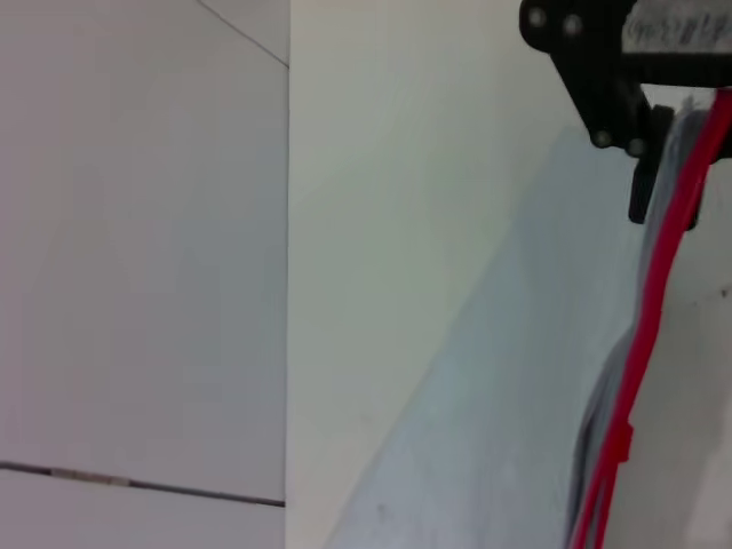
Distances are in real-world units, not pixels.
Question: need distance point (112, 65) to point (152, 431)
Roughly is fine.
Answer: 9 inches

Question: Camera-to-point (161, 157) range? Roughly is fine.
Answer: 18 inches

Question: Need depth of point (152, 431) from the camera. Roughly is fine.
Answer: 16 inches

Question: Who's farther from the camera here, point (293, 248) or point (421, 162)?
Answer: Point (293, 248)

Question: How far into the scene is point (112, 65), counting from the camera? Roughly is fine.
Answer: 17 inches

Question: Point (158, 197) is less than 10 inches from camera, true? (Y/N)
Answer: N

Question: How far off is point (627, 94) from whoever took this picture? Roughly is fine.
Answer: 6 inches

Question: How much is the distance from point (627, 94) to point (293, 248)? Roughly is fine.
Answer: 15 inches

